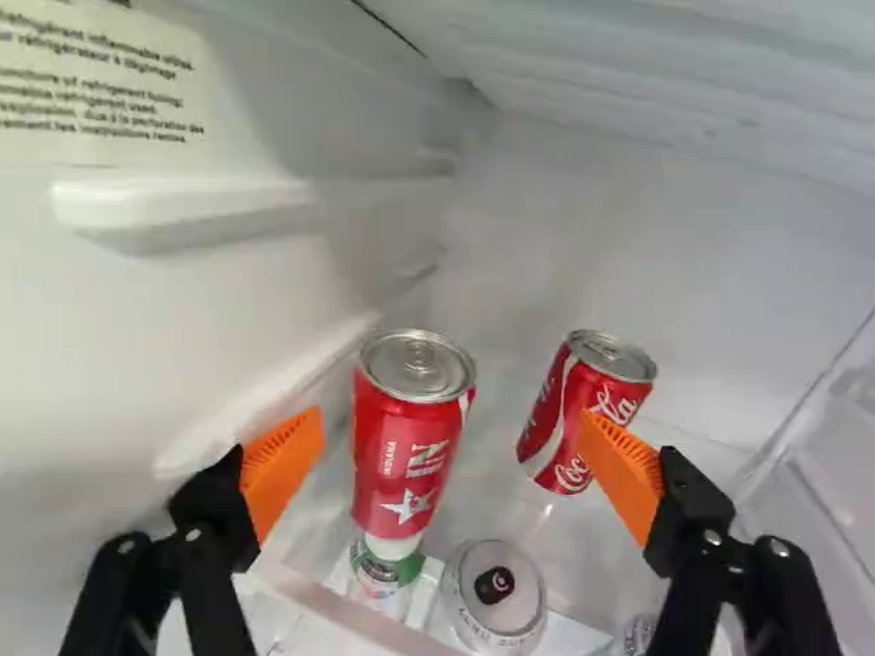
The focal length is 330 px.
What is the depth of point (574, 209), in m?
0.29
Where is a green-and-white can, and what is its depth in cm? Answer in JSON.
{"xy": [384, 573], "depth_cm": 21.5}
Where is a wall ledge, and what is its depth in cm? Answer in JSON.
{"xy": [185, 204], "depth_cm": 8.7}
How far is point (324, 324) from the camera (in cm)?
17.6
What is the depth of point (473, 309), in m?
0.35
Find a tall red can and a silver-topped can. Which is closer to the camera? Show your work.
Tall red can: at (402, 457), depth ≈ 14.2 cm
Silver-topped can: at (495, 596), depth ≈ 18.2 cm
Depths: 14.2 < 18.2
Closer to the camera: tall red can
